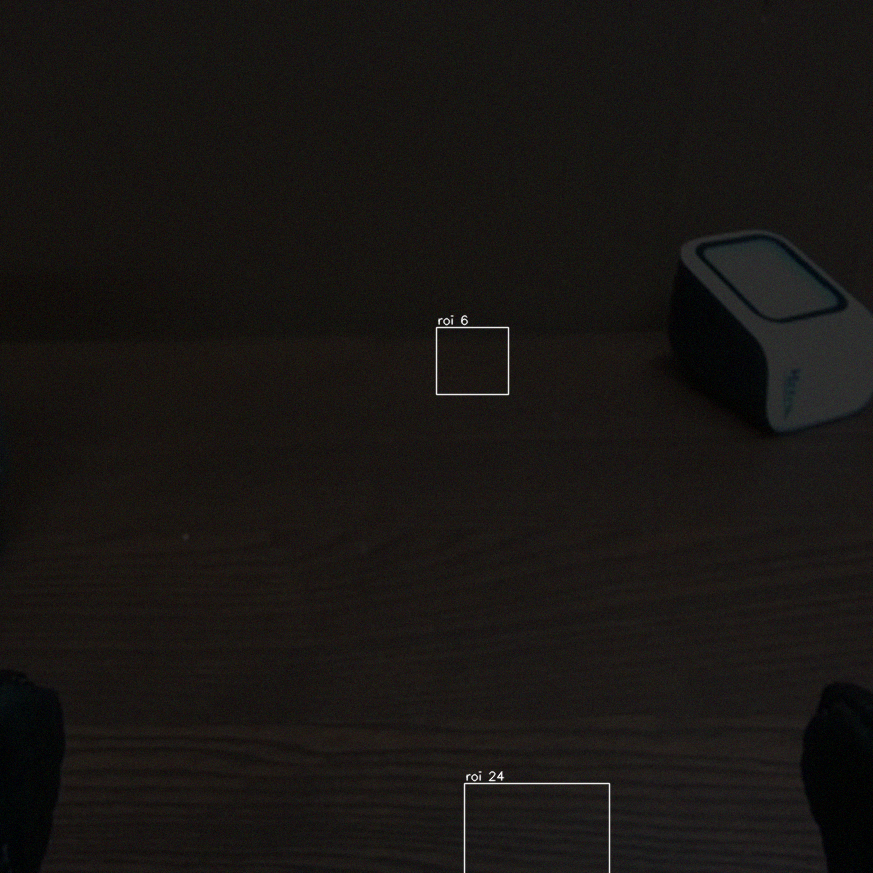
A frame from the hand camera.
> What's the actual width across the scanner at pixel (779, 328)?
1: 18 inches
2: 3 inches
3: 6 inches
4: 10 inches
3
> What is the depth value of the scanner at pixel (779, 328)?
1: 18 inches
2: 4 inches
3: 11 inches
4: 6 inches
1
